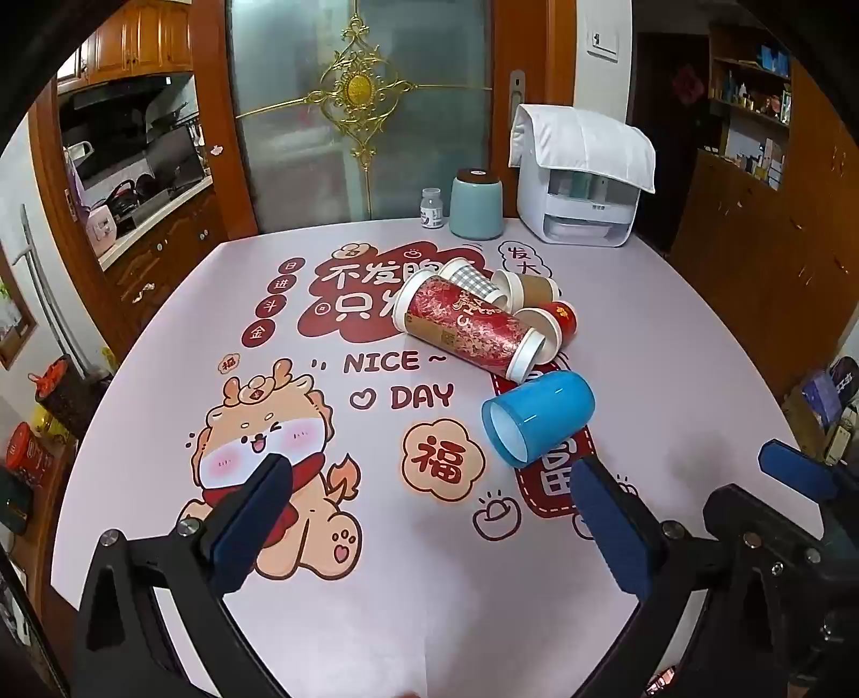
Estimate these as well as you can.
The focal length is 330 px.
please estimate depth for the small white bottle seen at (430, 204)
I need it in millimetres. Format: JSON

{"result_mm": 657}

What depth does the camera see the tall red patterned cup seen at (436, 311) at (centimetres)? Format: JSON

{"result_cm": 37.2}

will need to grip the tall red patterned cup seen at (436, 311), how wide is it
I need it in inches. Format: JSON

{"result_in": 2.8}

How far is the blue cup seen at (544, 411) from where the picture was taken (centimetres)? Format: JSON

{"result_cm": 28.3}

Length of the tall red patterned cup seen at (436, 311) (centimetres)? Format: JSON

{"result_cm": 17.4}

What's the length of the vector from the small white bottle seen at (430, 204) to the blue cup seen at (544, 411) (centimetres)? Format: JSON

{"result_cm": 54.7}

